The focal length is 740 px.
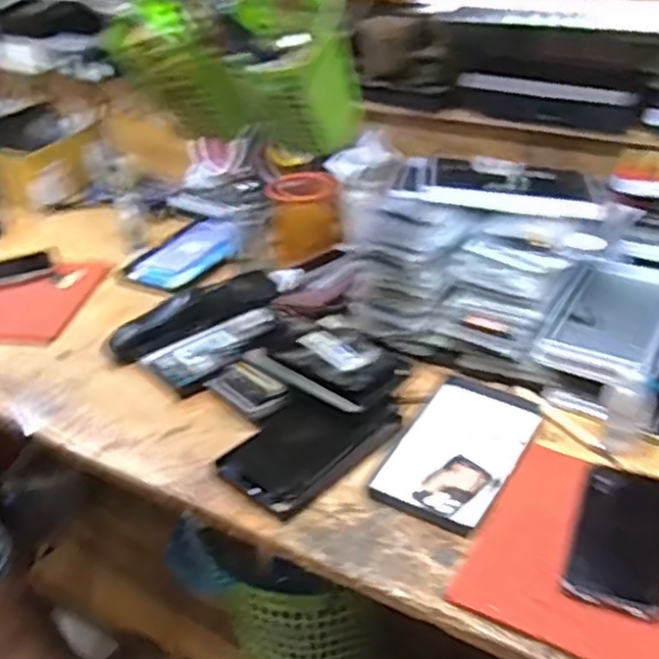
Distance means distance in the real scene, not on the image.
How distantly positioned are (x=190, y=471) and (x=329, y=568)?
0.177 metres

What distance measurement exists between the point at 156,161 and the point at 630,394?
0.954 meters

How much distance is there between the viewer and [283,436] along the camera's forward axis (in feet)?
2.290

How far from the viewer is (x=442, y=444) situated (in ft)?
2.266

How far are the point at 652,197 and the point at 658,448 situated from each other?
0.265m

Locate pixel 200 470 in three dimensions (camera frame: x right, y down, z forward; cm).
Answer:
(-12.3, 13.5, 68.7)

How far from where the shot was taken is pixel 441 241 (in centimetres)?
75.5

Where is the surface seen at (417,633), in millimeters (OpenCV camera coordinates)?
(125, 440, 1036)

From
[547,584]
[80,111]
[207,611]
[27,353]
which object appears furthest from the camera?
[80,111]

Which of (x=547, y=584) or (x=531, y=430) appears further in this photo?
(x=531, y=430)

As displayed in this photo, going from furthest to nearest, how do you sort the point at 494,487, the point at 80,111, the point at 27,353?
1. the point at 80,111
2. the point at 27,353
3. the point at 494,487

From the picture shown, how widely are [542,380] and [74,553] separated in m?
0.936

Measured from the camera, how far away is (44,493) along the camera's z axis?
1293 mm

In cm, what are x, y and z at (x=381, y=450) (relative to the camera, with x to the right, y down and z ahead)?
(4.8, 11.5, 68.7)

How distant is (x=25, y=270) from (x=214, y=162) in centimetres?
33.1

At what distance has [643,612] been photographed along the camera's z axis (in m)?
0.530

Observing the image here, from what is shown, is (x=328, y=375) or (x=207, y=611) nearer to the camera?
(x=328, y=375)

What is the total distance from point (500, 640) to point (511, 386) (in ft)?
0.947

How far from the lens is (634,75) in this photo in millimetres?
770

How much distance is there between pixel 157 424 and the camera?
29.59 inches

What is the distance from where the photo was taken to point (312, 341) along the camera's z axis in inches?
30.30

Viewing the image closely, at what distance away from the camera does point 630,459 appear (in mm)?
668

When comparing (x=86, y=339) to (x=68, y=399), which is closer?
(x=68, y=399)
